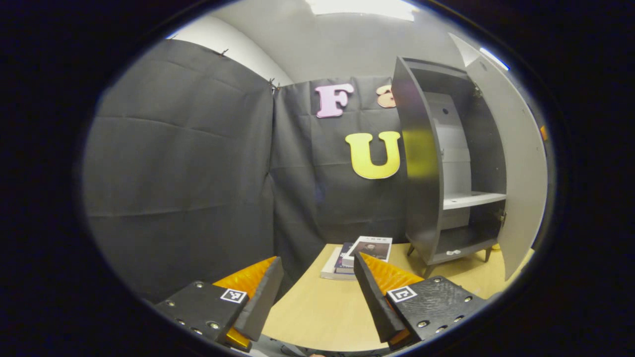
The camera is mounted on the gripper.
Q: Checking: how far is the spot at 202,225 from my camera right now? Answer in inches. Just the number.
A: 22.0
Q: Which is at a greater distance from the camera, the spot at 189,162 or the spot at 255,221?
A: spot at 255,221
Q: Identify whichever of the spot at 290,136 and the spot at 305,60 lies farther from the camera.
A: spot at 305,60
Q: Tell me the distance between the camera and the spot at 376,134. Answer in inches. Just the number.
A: 38.5
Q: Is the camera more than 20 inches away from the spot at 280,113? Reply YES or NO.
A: YES
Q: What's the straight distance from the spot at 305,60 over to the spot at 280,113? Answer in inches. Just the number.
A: 66.8
